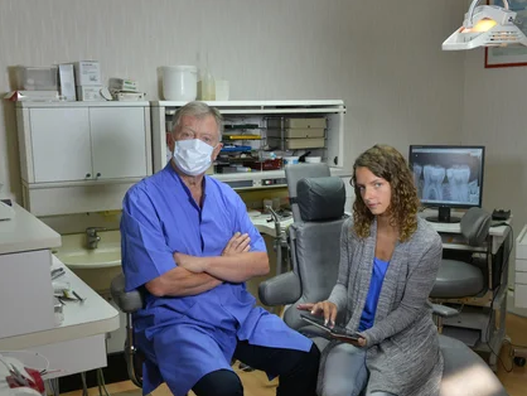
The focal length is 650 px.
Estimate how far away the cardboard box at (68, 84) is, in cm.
317.0
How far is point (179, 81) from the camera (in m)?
3.410
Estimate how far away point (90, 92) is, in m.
3.195
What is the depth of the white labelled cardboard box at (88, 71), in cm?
318.8
